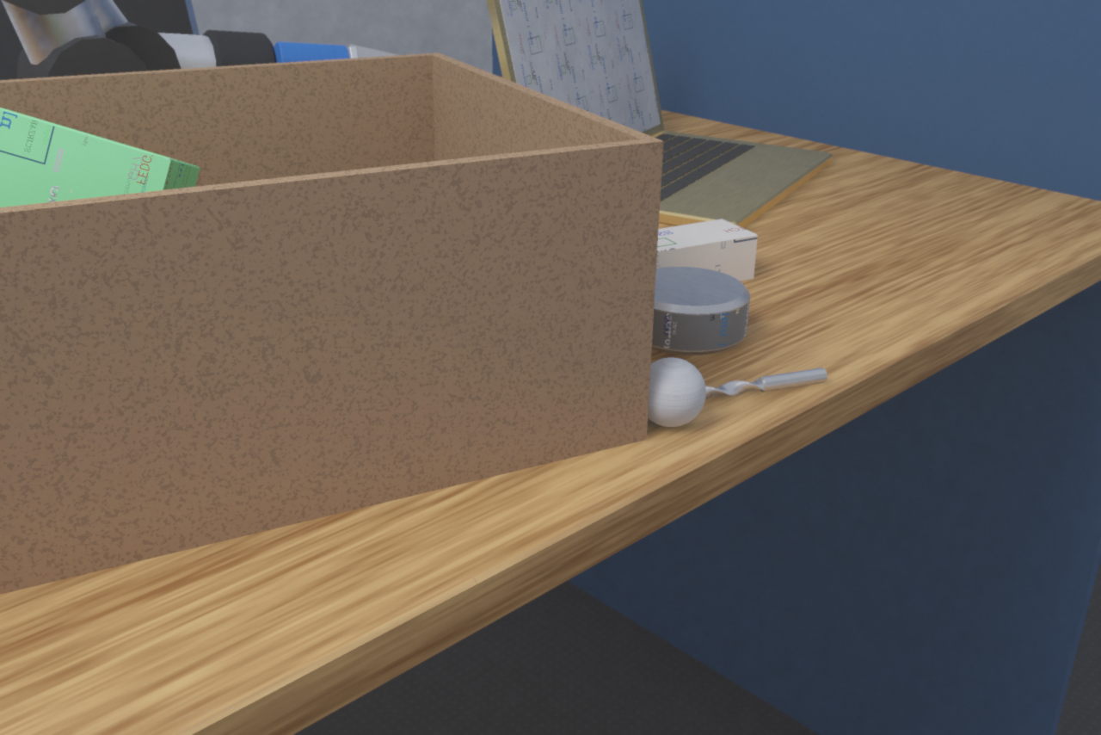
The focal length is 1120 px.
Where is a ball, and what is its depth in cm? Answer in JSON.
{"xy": [674, 392], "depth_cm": 62.6}
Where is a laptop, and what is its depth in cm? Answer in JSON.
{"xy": [622, 89], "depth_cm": 121.9}
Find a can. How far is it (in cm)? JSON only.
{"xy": [698, 311], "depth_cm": 72.9}
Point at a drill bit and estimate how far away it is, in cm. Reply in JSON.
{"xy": [771, 383], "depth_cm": 69.0}
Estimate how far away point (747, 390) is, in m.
0.690
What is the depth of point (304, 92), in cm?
76.5
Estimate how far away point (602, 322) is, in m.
0.590
